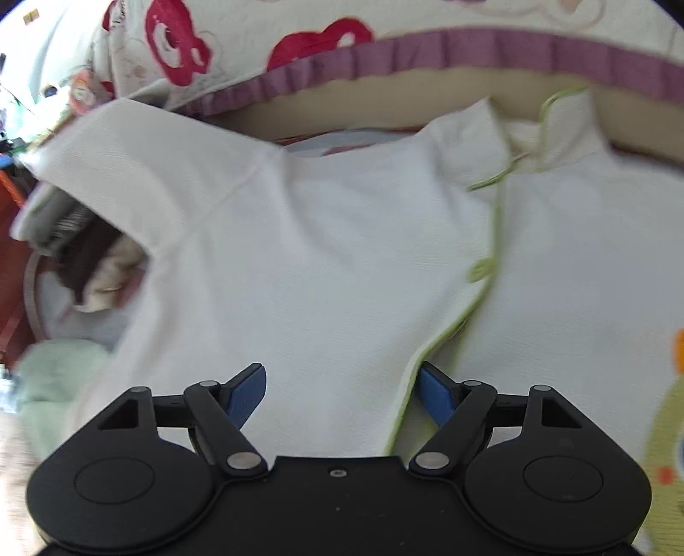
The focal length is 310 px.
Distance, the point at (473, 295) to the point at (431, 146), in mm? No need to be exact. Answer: 174 mm.
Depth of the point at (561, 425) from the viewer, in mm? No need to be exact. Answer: 66 mm.
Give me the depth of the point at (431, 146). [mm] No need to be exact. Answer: 268 mm.
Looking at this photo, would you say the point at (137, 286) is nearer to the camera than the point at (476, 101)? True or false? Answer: False.
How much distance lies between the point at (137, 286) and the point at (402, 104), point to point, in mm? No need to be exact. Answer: 422 mm.
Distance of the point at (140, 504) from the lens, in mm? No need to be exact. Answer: 39 mm.
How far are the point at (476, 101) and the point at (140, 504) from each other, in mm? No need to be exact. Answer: 407 mm.
